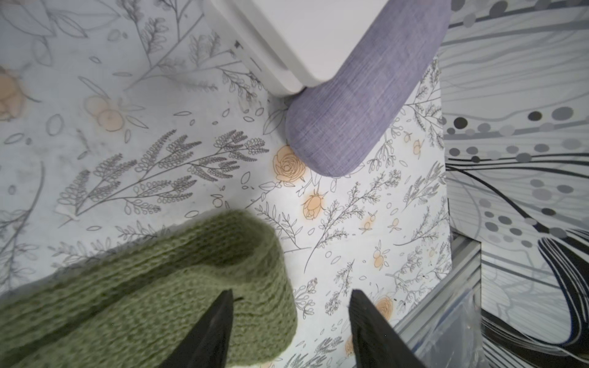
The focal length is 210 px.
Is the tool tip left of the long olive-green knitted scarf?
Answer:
no
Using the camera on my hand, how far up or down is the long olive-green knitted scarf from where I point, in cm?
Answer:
down 2.5 cm
